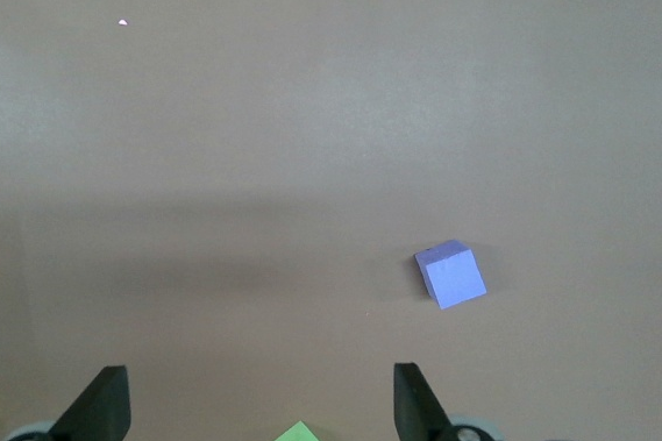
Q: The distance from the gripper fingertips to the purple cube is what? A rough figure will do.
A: 430 mm
